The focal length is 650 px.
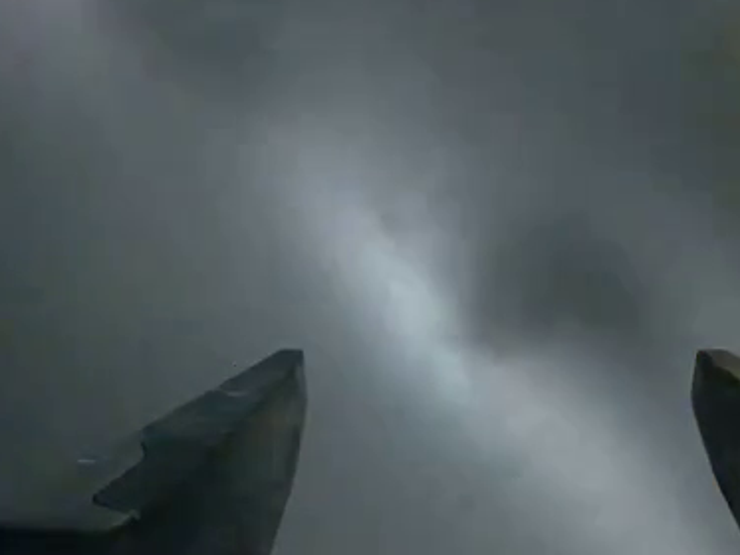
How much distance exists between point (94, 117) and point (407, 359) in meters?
0.198

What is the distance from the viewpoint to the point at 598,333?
26.9 centimetres

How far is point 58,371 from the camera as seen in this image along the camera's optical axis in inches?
13.69

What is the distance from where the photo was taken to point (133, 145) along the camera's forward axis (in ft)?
1.091

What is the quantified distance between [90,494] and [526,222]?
9.32 inches

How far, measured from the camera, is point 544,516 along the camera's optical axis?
277 millimetres

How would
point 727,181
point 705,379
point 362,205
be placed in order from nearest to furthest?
1. point 705,379
2. point 727,181
3. point 362,205

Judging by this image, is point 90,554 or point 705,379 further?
point 705,379

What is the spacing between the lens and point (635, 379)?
0.265 m

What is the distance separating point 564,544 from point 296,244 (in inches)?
7.14

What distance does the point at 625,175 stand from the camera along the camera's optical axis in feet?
0.868

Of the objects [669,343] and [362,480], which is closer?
[669,343]

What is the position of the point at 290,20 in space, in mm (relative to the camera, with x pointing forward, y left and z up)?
(308, 36, 120)

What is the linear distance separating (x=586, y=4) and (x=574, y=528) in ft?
0.750

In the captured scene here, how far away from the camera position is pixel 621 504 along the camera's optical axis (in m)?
0.268

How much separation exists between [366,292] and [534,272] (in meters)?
0.077

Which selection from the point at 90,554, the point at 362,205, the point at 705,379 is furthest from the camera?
the point at 362,205

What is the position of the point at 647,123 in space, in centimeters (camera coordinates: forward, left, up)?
(26.2, -11.9, 6.6)

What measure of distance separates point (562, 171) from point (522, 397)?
0.101 m

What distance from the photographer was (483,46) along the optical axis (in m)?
0.282

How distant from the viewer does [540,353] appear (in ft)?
0.908

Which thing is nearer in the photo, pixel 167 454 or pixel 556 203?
pixel 167 454

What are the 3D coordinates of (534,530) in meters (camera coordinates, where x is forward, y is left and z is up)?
(0.279, -0.073, -0.112)
